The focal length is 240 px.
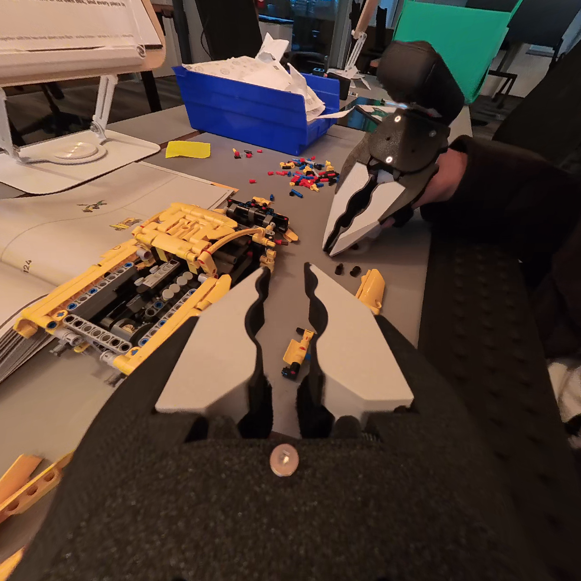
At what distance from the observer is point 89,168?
0.38m

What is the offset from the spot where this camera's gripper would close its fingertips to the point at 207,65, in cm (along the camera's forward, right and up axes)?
(34.3, -17.0, 44.3)

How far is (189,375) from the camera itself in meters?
0.07

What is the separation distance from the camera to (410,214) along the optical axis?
275 millimetres

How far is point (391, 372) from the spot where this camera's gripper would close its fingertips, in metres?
0.09

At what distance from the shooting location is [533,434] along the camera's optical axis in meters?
0.16

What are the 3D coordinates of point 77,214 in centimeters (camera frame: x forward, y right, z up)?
(28.7, -25.1, 9.0)

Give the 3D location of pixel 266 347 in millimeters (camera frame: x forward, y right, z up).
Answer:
(211, -21, -50)

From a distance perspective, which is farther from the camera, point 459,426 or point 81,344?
point 81,344

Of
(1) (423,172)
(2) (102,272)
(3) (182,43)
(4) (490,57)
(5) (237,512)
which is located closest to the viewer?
(5) (237,512)

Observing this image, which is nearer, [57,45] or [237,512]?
[237,512]

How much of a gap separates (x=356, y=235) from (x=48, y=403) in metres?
0.30

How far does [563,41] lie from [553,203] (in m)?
6.80

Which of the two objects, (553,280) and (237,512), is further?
(553,280)

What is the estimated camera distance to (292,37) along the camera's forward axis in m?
4.61

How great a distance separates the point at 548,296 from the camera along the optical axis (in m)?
0.24

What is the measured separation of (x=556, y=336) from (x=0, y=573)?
0.41 m

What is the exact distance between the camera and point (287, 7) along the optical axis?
175.34 inches

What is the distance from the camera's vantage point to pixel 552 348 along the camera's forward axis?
234 millimetres

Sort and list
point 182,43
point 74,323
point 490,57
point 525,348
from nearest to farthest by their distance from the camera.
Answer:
point 74,323 → point 525,348 → point 182,43 → point 490,57

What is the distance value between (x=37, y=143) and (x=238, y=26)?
3.933ft

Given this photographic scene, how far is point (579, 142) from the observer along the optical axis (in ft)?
2.40

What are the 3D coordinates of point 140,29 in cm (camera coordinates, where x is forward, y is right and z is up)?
(35.3, -21.8, 37.8)

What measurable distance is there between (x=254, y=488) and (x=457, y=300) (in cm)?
26.3

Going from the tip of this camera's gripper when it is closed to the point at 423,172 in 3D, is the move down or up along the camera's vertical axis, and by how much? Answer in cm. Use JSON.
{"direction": "up", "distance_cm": 10.1}

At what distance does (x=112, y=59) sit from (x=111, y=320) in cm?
36.6

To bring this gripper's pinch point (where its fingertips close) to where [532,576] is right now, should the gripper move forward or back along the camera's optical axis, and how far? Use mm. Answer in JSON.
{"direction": "back", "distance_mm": 114}
